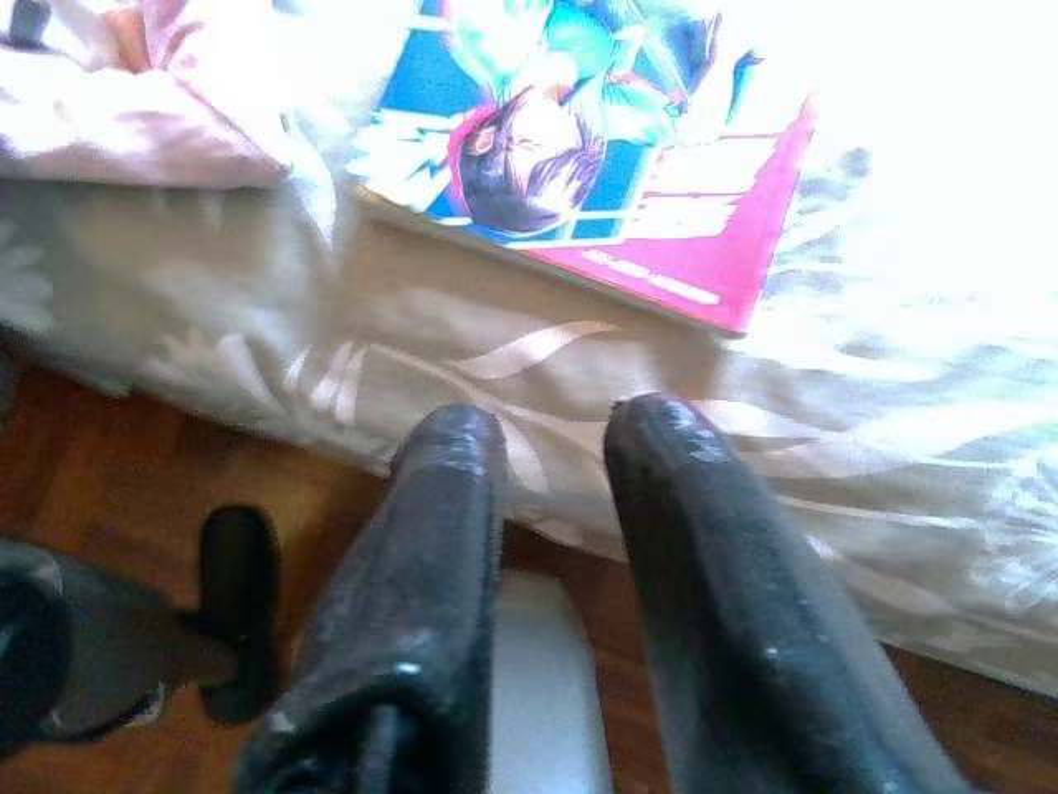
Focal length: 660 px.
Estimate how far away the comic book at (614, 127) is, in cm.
25.9
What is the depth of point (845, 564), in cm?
29.0
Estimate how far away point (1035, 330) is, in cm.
27.2
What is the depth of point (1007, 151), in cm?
27.8
